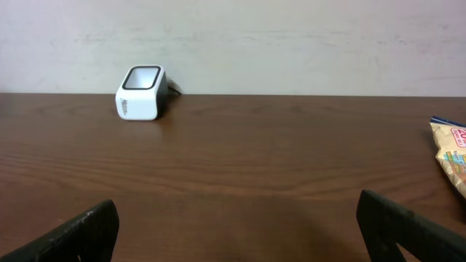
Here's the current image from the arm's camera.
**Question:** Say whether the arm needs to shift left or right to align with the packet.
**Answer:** right

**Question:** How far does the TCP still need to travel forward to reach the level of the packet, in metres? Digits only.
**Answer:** 0.271

